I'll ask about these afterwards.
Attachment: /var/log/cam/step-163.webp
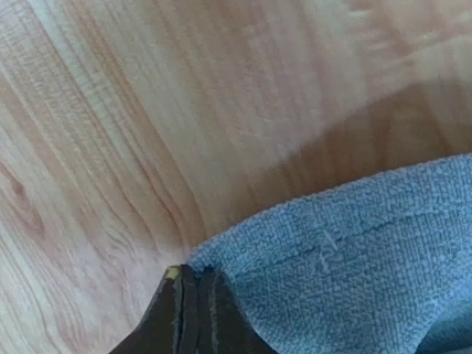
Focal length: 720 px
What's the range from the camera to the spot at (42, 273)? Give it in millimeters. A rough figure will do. About 159mm.
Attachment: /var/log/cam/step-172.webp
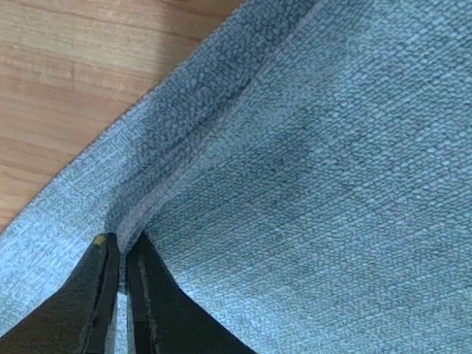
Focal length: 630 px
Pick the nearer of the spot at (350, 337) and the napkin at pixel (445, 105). The napkin at pixel (445, 105) is closer to the camera.
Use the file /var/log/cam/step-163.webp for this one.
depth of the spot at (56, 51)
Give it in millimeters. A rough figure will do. I'd estimate 138mm.
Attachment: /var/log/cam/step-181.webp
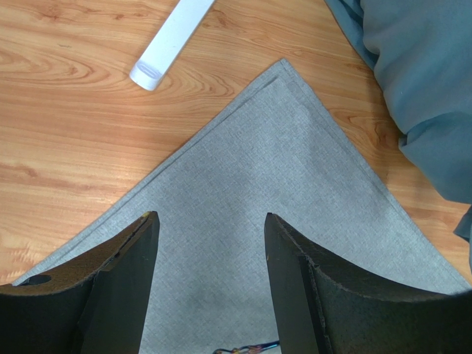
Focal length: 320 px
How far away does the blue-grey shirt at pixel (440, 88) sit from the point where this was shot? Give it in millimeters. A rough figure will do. Its depth is about 308mm.
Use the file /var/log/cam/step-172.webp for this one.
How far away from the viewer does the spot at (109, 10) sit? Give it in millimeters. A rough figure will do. Roughly 106mm from the viewpoint.
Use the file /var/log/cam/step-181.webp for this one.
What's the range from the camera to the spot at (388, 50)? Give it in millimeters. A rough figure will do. Maybe 352mm.
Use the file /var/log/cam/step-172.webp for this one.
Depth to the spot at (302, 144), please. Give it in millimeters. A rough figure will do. Roughly 120mm from the viewpoint.
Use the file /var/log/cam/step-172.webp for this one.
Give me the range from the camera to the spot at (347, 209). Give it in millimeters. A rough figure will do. That's 129mm.
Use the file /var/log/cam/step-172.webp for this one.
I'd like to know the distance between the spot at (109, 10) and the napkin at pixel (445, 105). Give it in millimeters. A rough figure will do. Roughly 58mm.
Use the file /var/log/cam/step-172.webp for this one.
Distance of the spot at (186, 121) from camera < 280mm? yes
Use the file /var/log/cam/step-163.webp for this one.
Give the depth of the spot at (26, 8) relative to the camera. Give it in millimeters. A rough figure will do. 134mm, roughly.
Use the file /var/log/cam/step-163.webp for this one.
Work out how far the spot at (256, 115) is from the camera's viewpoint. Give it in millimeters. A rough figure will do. Looks like 150mm.
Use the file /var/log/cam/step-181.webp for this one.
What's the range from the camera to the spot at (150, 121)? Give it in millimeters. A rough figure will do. About 345mm from the camera.
